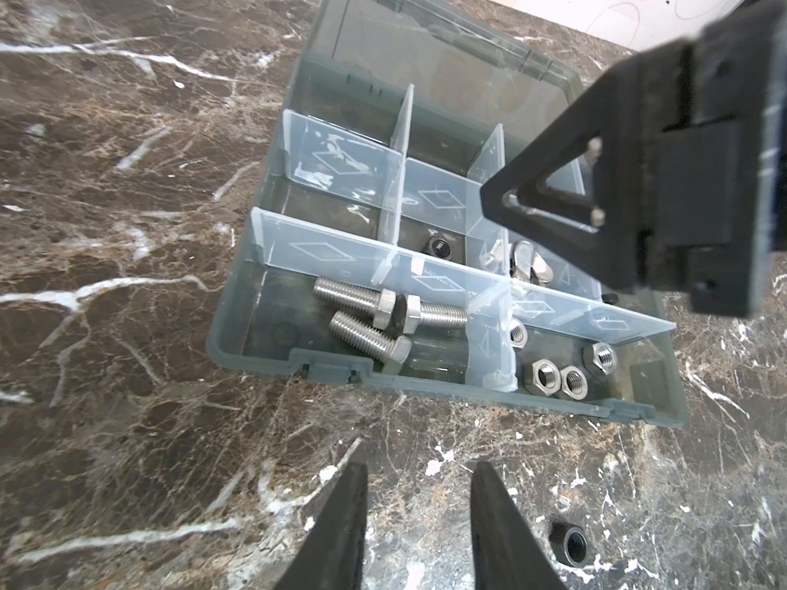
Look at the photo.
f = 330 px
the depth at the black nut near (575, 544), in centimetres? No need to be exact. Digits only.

22

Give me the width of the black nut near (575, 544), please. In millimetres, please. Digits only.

26

